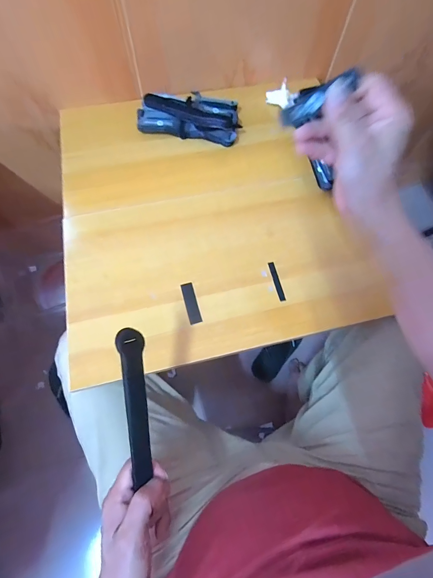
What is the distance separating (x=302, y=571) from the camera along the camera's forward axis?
0.25m

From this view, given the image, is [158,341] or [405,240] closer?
[405,240]

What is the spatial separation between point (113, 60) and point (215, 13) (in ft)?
0.73

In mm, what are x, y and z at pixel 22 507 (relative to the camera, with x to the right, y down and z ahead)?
(-536, 601, 800)

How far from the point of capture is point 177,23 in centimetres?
57.0

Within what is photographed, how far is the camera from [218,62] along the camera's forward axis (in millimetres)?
635

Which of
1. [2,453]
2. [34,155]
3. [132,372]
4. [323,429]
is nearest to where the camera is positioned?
[132,372]

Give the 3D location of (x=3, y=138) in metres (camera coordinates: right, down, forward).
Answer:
(-0.470, -0.331, 0.638)

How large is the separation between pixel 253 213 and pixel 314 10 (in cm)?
43.8

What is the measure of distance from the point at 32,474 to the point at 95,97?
1.02m

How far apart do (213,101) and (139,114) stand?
6.29 inches

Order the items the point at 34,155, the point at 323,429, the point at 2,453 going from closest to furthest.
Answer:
1. the point at 323,429
2. the point at 34,155
3. the point at 2,453

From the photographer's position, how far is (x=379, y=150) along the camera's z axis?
25.9cm

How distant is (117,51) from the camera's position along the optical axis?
0.57 m

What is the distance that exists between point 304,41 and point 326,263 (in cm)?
50.2

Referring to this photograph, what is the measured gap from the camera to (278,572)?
0.26 m

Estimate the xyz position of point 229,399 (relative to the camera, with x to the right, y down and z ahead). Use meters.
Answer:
(0.040, 0.343, 0.897)

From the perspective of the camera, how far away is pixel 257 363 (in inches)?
35.31

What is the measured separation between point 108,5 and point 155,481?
0.74 meters

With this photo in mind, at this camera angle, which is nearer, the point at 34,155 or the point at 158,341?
the point at 158,341

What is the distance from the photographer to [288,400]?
35.31 inches

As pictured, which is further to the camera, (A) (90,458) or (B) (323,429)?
(B) (323,429)

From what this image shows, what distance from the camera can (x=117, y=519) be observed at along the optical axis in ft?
0.92
